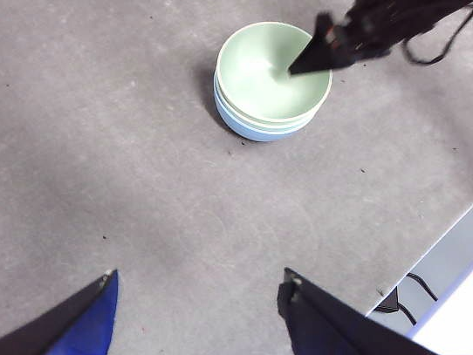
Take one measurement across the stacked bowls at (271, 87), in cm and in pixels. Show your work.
Real span ~ 14.6 cm
Edges: (239, 30), (296, 130)
Span in the image = sqrt((296 - 239)**2 + (130 - 30)**2) = 115 px
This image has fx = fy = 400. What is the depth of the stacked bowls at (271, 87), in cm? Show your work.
Depth = focal length * real span / span in the image = 400 * 14.6 / 115 = 50.8 cm
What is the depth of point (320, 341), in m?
0.100
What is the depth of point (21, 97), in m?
0.514
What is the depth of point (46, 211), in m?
0.459
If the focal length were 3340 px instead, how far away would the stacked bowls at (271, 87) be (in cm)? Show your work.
Depth = focal length * real span / span in the image = 3340 * 14.6 / 115 = 424.0 cm
